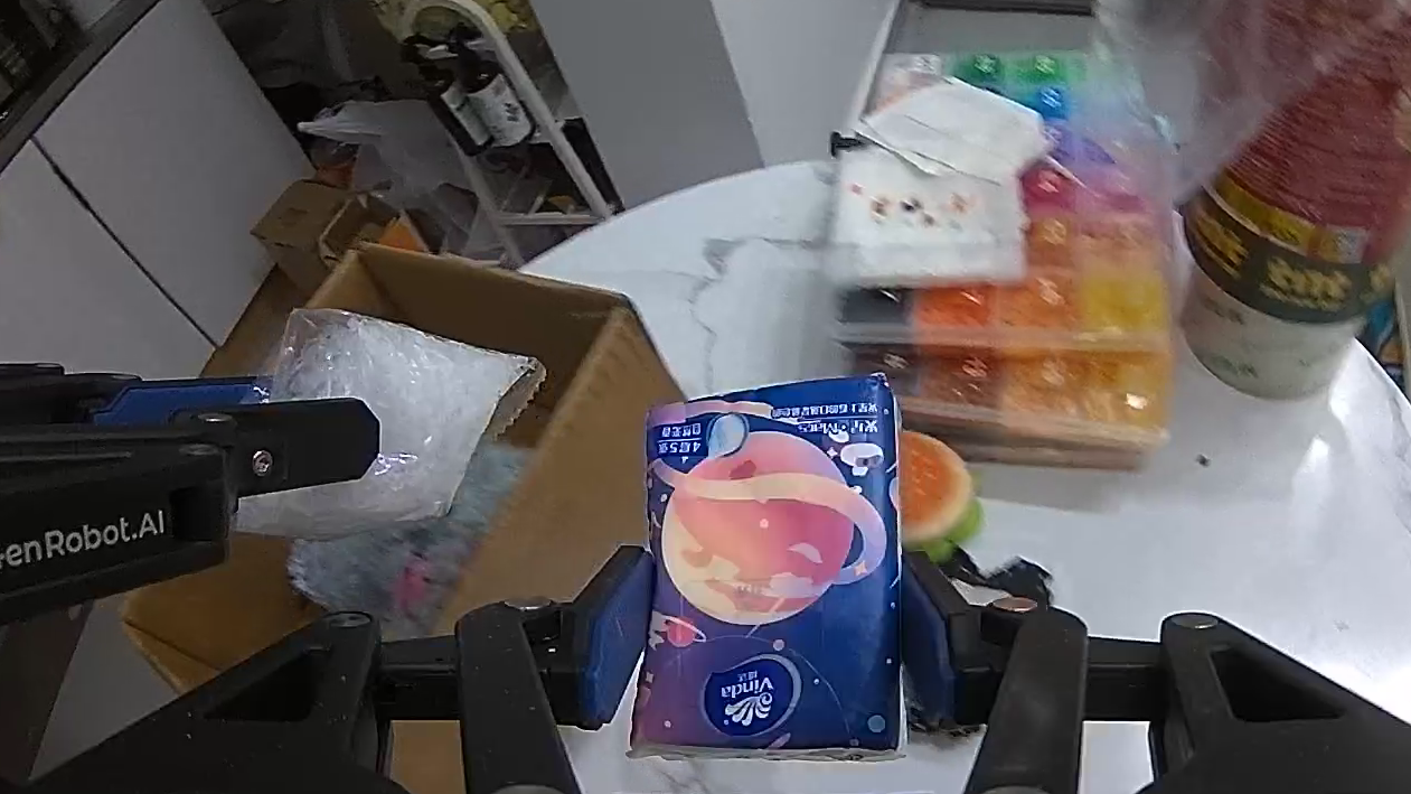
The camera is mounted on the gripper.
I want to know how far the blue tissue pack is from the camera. Approximately 142 mm.
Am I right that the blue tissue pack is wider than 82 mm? Nope.
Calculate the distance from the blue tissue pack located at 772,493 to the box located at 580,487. Approximately 145 mm.
